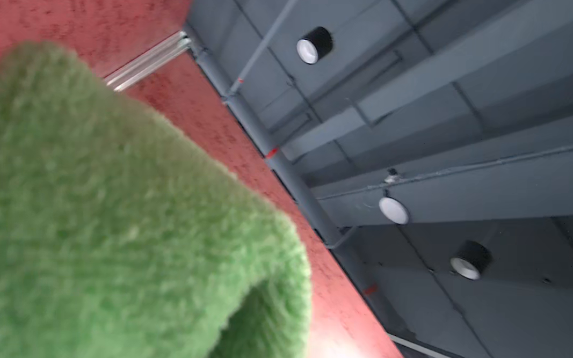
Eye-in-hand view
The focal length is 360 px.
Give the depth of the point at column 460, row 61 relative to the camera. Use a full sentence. The estimated depth of the point at column 460, row 61 from the camera is 6.8 feet.
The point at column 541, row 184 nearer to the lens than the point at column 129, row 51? No
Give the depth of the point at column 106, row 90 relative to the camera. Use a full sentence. The camera sees the point at column 106, row 90 at a depth of 0.2 feet.
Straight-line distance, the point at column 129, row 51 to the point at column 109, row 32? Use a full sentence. Measured point to point, the point at column 129, row 51 and the point at column 109, row 32 are 0.4 feet apart.
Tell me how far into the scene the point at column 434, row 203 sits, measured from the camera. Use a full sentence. The camera sees the point at column 434, row 203 at a depth of 9.3 feet.
